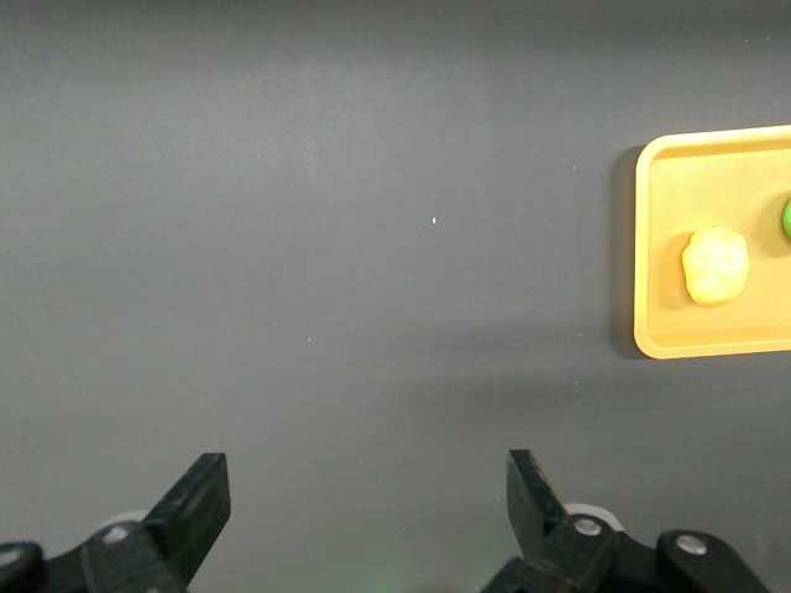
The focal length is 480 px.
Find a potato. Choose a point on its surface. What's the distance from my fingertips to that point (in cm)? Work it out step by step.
Where the fingertips would meet: pixel (369, 482), depth ~ 16.4 cm
Potato: pixel (716, 266), depth ~ 54.2 cm
Ahead = object depth - fingertip depth = 54.2 - 16.4 = 37.8 cm
Right of the fingertips ~ 37.2 cm
Down from the fingertips ~ -10.3 cm
Total distance = sqrt(ahead**2 + right**2 + down**2) = sqrt(37.8**2 + 37.2**2 + (-10.3)**2) = 54.0 cm
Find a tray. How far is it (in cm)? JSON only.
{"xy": [661, 247], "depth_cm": 58.7}
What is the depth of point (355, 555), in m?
0.68
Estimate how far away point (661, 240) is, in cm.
58.5
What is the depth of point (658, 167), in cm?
56.8
